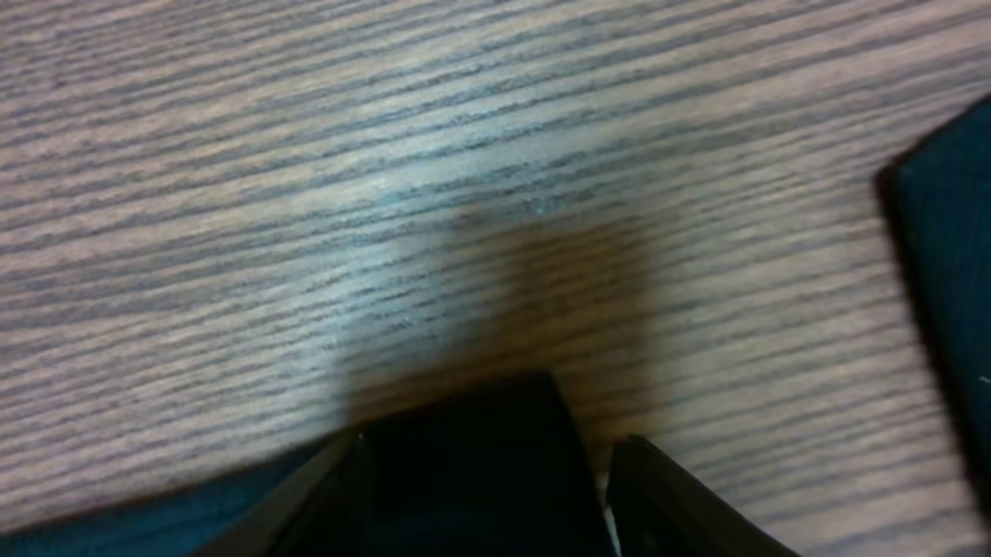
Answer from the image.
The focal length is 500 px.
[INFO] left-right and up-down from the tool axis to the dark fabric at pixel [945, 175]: right: 8.4 cm / up: 5.0 cm
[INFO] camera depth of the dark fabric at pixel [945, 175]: 9.2 cm
